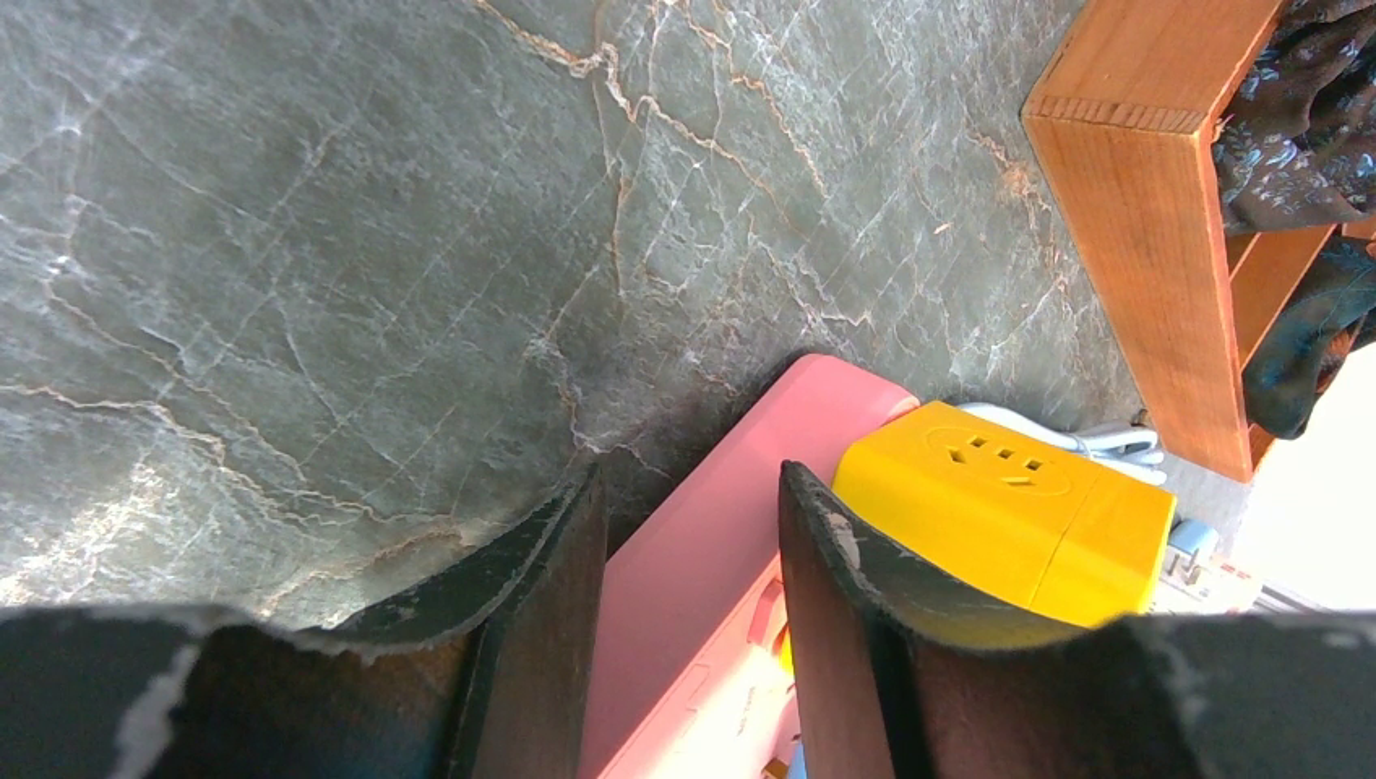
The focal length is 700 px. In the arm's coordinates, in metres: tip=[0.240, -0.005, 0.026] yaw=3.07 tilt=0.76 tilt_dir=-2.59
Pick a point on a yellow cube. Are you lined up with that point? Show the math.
Yellow cube: at (1006, 512)
Going straight down, the gripper lands at: (637, 441)
Gap right in the image ≈ 0.042 m
Gap up in the image ≈ 0.001 m
Image right, in the arm's axes = (cos(yaw), sin(yaw)) = (cos(3.07), sin(3.07)) = (-0.997, 0.072)
Image up, in the arm's axes = (-sin(yaw), cos(yaw)) = (-0.072, -0.997)
Move = gap right × image right + gap up × image up = 0.042 × (-0.997, 0.072) + 0.001 × (-0.072, -0.997) = (-0.042, 0.002) m
Target = tip + move = (0.240, -0.005) + (-0.042, 0.002) = (0.198, -0.003) m
Length of the move = √((-0.042)² + 0.002²) = 0.042 m
Lined up (within 0.02 m)? 0.042 ≥ 0.02, so no
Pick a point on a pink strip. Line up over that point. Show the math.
Pink strip: at (714, 552)
Going straight down, the gripper lands at: (637, 441)
Gap right in the image ≈ -0.001 m
Gap up in the image ≈ -0.012 m
Image right, in the arm's axes = (cos(yaw), sin(yaw)) = (cos(3.07), sin(3.07)) = (-0.997, 0.072)
Image up, in the arm's axes = (-sin(yaw), cos(yaw)) = (-0.072, -0.997)
Move = gap right × image right + gap up × image up = -0.001 × (-0.997, 0.072) + (-0.012) × (-0.072, -0.997) = (0.002, 0.012) m
Target = tip + move = (0.240, -0.005) + (0.002, 0.012) = (0.242, 0.007) m
Length of the move = √(0.002² + 0.012²) = 0.012 m
Already lined up (within 0.02 m)? 0.012 < 0.02, so yes
